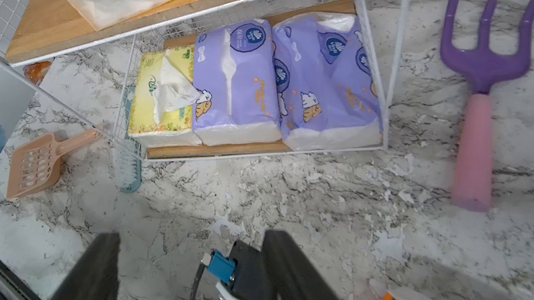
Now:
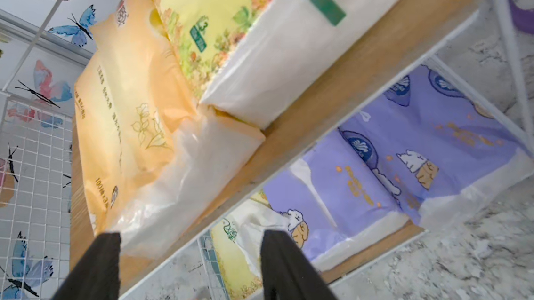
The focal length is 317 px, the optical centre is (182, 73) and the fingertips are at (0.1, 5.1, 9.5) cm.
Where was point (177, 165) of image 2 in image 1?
out of view
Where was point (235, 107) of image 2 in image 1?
out of view
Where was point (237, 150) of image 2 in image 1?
out of view
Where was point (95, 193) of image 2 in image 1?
out of view
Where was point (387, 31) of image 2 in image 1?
out of view
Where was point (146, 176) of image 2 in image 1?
out of view
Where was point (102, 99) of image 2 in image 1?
out of view
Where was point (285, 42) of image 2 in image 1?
out of view
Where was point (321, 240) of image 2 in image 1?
[214, 118]
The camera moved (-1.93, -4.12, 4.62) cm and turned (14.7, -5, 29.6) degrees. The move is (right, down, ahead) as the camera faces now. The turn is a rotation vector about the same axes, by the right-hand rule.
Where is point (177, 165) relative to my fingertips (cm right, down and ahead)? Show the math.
Same point in image 1: out of view, so can't triangulate
Depth by eye ≈ 13.7 cm
Right of the camera ≈ -0.2 cm
Down from the camera ≈ 3.7 cm
Offset = (right, down, depth) - fingertips = (-0.2, 3.7, 13.7) - (0.1, 5.1, 9.5) = (-0.3, -1.4, 4.2) cm
Would the fingertips close on that exact spot? no
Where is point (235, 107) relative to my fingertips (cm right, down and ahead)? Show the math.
Same point in image 1: out of view, so can't triangulate
Depth by eye ≈ 13.3 cm
Right of the camera = (x - centre x) * depth / focal length = (235 - 182) * 13.3 / 317 = 2.2 cm
Down from the camera = (y - centre y) * depth / focal length = (107 - 73) * 13.3 / 317 = 1.4 cm
Offset = (right, down, depth) - fingertips = (2.2, 1.4, 13.3) - (0.1, 5.1, 9.5) = (2.1, -3.7, 3.8) cm
Would the fingertips close on that exact spot? no
